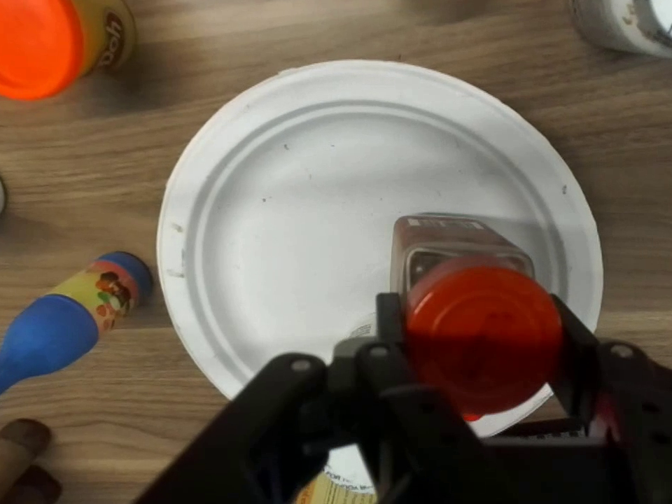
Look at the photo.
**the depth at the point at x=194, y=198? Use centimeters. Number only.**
24.9

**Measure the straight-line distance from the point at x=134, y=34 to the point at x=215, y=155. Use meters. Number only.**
0.065

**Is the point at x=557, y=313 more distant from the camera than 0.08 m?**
yep

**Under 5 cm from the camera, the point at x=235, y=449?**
nope

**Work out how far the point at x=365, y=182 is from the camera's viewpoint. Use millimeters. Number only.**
248

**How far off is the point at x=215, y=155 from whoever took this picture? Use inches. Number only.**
9.4

